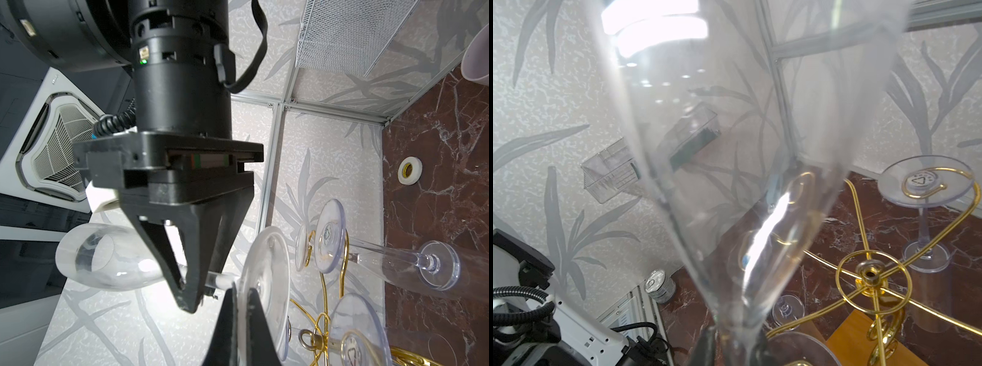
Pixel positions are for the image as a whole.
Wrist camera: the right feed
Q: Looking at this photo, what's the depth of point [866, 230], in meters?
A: Approximately 0.618 meters
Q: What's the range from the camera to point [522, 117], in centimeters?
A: Approximately 54.6 centimeters
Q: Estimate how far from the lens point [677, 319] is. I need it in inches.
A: Approximately 25.6 inches
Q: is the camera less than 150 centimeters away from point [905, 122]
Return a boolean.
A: True
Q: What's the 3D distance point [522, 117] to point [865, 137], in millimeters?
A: Approximately 875 millimeters
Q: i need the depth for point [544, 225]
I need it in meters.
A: Approximately 0.632 meters
